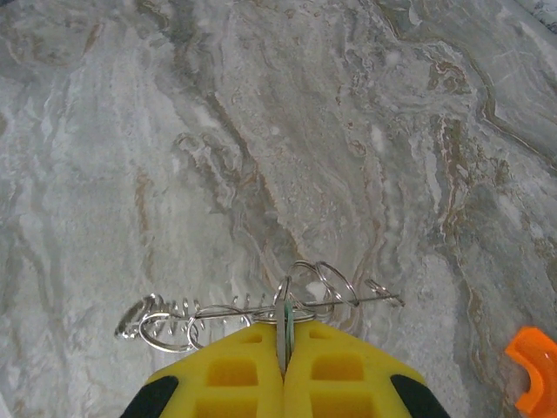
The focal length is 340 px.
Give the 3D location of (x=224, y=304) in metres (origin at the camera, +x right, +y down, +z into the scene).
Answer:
(-0.053, 0.092, 0.329)

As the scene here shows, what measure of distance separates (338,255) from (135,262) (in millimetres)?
204

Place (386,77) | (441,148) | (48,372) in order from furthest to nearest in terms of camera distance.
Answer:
1. (386,77)
2. (441,148)
3. (48,372)

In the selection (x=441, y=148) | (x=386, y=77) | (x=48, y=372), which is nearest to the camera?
(x=48, y=372)

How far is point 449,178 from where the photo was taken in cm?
36.2

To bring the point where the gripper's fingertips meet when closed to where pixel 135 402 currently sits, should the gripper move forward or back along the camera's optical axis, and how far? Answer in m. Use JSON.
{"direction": "back", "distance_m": 0.036}

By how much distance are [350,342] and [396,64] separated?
40.3cm

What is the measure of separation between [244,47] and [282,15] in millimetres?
67

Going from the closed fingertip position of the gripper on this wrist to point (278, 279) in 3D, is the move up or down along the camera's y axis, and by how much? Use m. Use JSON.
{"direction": "down", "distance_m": 0.033}

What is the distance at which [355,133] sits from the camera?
1.240ft

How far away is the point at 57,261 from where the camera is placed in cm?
34.2

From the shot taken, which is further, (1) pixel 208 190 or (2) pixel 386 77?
(2) pixel 386 77

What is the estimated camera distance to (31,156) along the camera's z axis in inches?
14.76

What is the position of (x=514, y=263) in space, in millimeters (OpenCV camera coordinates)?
(235, 54, 336)

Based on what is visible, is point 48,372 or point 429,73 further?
point 429,73

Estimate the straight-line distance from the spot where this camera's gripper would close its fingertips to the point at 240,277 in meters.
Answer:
0.247

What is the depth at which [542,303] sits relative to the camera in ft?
1.066

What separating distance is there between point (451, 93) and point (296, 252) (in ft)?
0.851

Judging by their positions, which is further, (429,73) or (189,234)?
(429,73)

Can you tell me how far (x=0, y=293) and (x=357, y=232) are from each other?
0.361 meters

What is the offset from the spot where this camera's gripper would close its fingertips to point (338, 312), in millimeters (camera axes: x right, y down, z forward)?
(55, 63, 232)

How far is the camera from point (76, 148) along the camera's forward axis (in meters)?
0.377

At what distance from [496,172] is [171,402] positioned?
40.3 cm

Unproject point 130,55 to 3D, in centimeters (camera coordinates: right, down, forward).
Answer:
(-18.1, -18.8, 41.1)

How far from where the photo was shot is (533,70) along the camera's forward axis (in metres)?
0.399

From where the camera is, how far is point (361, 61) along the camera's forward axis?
15.93 inches

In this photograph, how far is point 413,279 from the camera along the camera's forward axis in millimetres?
333
